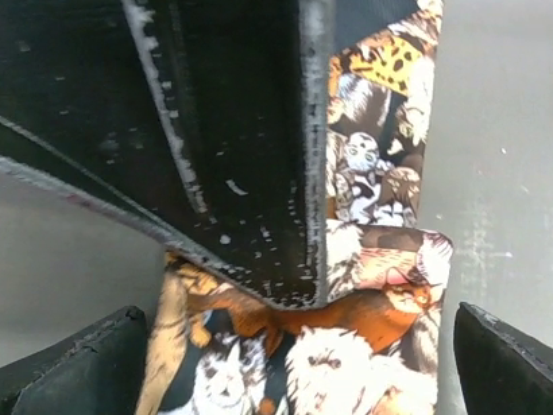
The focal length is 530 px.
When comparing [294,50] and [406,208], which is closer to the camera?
[294,50]

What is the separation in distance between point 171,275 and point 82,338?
0.079 ft

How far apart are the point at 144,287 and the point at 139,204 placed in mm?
66

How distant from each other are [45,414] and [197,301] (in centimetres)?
4.0

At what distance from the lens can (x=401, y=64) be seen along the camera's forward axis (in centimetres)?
17.2

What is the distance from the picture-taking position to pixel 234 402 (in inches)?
4.41

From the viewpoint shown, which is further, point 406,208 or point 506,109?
point 506,109

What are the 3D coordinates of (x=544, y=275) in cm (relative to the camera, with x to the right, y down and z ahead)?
(8.5, 2.1, 16.2)

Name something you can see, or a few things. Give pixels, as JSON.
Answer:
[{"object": "animal-print tie", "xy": [301, 399]}]

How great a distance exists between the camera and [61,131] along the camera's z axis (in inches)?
3.32

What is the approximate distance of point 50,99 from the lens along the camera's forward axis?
8.0cm

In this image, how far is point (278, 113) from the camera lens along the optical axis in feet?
0.270

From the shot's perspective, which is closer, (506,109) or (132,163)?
(132,163)

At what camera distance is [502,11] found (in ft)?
0.627

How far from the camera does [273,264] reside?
109mm

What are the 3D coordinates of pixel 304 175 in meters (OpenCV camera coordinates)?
(0.005, -0.005, 0.092)

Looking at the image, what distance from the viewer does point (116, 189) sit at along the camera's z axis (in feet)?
0.307
